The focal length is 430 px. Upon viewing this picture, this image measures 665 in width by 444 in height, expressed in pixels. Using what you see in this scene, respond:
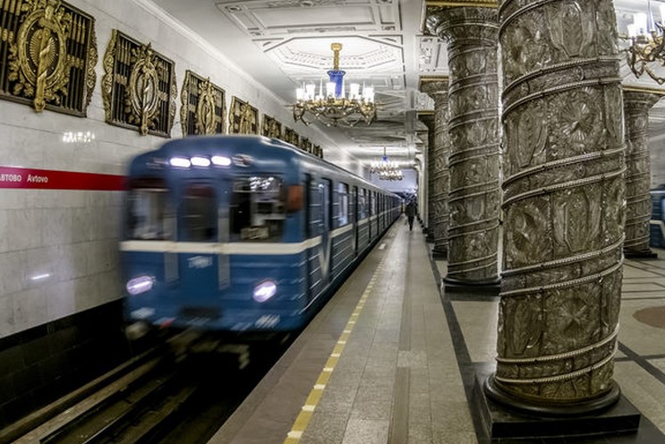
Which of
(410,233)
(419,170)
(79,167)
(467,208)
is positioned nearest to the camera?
(79,167)

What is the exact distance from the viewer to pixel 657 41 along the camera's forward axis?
6102 millimetres

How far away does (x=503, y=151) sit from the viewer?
10.8ft

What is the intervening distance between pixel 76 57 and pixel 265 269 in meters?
4.42

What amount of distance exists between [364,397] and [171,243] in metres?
2.77

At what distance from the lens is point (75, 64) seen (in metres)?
6.36

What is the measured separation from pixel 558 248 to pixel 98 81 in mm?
6929

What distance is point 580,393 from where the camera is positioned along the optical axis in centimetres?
291

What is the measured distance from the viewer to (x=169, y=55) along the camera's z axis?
8763 mm

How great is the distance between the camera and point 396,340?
5.28m

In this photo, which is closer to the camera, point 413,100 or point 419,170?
point 413,100

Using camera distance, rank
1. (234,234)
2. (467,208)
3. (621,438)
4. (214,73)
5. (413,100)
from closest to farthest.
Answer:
1. (621,438)
2. (234,234)
3. (467,208)
4. (214,73)
5. (413,100)

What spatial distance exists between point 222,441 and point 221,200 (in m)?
2.57

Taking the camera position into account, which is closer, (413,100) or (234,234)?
(234,234)

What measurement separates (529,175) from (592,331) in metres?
1.15

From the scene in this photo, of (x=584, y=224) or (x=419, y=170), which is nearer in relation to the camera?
(x=584, y=224)

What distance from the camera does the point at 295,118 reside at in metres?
11.5

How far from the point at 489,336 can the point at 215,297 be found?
336cm

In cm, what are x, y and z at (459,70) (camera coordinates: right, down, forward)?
(226, -269, 752)

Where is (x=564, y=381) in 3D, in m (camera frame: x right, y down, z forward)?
(1.61, 1.11, 2.89)

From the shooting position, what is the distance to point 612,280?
9.46 feet

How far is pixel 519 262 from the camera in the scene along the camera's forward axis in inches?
120

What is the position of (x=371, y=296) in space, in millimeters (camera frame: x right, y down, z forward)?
(729, 1372, 7809)
